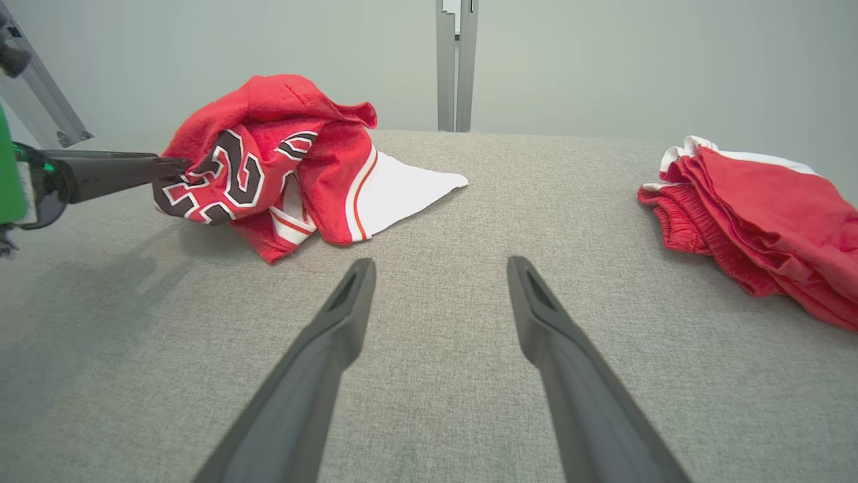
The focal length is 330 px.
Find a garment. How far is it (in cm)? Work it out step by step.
Position in the image: (290, 176)
Endpoints: (186, 120), (398, 220)
Apparent size = √((398 − 186)² + (220 − 120)²) = 234 px
True size ≈ 18.2 cm
Depth = focal length × true size / apparent size = 330 × 18.2 / 234 = 25.7 cm
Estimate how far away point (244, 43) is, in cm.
68.9
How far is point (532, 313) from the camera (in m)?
0.08
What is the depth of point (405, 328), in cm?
22.1
